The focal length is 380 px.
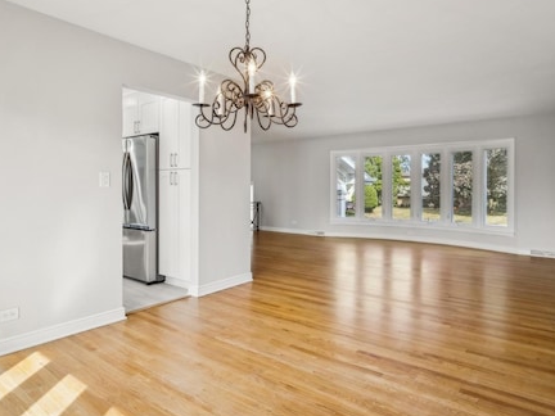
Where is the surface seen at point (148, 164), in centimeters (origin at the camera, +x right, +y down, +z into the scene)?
(-161, -54, 475)

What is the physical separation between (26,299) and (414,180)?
7.83m

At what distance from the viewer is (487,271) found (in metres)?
5.86

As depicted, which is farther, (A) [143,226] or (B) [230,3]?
(A) [143,226]

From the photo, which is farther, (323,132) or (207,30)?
(323,132)

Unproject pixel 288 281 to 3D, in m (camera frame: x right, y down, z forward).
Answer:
(0.14, 0.97, 5.12)

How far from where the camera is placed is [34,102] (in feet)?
9.73

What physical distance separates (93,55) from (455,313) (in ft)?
13.7

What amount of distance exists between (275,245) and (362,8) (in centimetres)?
591

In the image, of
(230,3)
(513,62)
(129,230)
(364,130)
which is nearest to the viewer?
(230,3)

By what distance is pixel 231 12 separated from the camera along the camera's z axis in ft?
9.67

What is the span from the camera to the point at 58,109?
3109mm

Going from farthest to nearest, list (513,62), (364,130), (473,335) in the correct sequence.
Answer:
(364,130), (513,62), (473,335)

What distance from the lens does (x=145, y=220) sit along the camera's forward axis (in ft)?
15.9

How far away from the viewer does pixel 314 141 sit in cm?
1012

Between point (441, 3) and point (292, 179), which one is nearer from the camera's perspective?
point (441, 3)

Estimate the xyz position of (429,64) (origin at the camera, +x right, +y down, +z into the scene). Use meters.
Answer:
(1.69, -1.60, 4.22)

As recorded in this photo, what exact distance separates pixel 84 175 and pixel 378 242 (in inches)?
271

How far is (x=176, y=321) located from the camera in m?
3.58

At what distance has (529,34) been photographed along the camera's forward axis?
11.1 feet

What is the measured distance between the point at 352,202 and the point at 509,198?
11.3 feet

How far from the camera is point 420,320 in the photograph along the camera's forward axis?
3.69 meters

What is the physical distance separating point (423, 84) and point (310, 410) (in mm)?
4316
